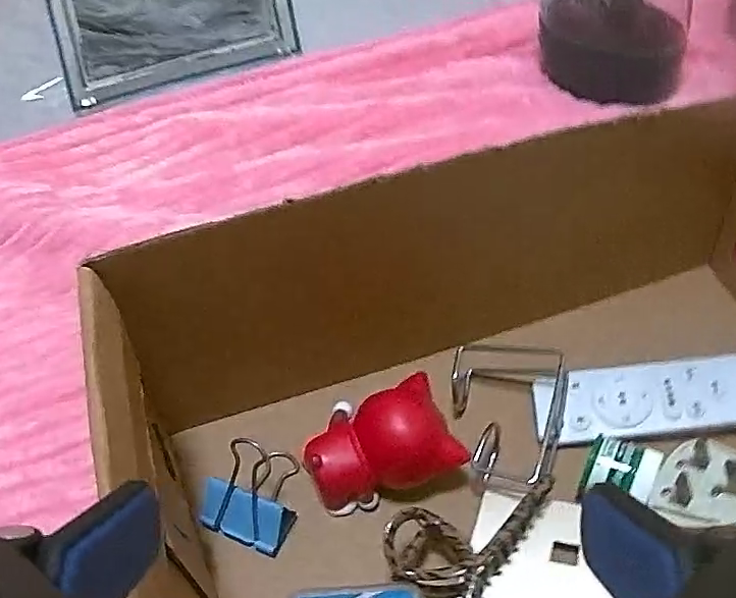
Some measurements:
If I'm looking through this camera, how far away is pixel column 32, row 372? ~0.418 m
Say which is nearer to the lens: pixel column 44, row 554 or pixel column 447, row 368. pixel column 44, row 554
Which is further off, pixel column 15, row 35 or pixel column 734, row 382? pixel column 15, row 35
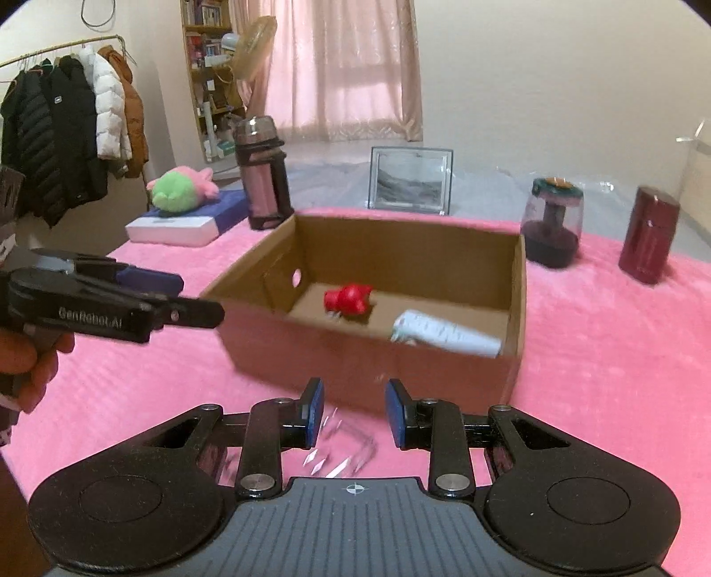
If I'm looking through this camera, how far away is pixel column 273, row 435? ~0.076 m
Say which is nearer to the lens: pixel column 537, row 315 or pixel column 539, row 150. pixel column 537, row 315
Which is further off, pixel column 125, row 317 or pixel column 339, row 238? pixel column 339, row 238
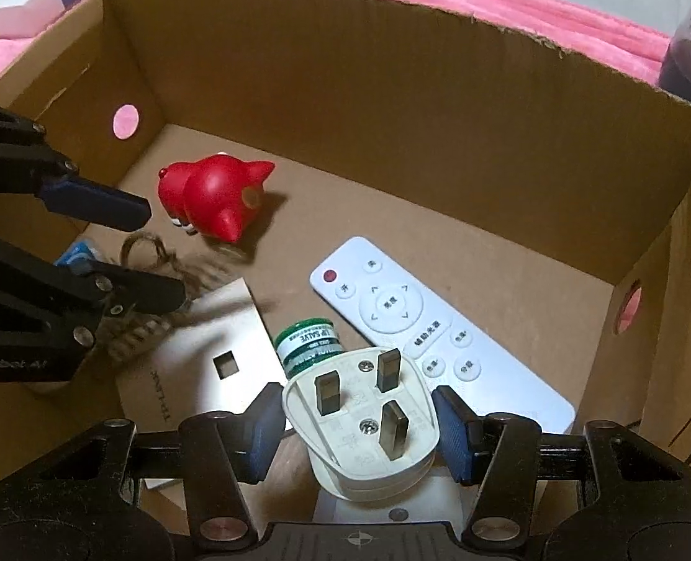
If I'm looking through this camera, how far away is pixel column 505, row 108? ~0.174 m
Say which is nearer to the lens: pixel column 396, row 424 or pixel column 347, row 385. pixel column 396, row 424
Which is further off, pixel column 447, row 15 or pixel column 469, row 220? pixel column 469, row 220
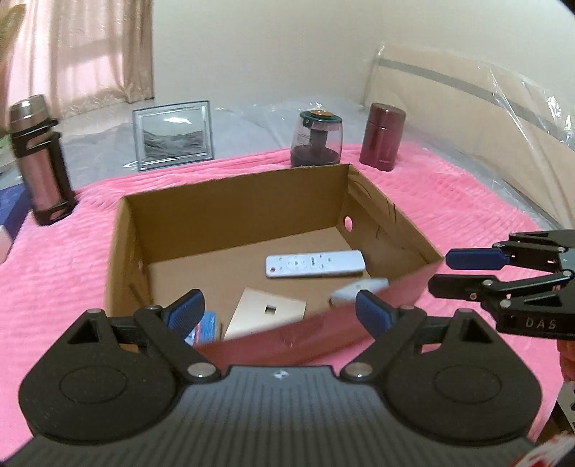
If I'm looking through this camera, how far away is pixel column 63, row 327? ~0.271 m
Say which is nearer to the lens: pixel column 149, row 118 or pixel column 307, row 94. pixel column 149, row 118
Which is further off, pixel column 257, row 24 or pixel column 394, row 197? pixel column 257, row 24
